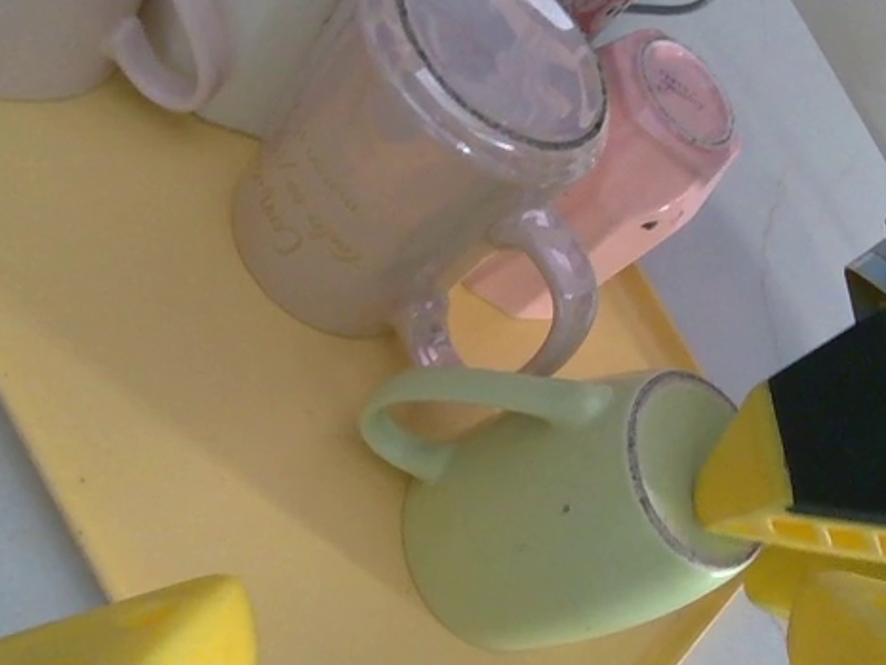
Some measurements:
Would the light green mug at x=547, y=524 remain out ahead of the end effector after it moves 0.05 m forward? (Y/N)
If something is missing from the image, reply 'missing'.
Y.
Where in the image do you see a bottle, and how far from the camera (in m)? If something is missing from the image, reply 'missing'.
missing
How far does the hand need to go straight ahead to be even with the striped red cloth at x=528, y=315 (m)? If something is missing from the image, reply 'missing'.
missing
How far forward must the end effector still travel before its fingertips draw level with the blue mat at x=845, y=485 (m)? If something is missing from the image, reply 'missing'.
missing
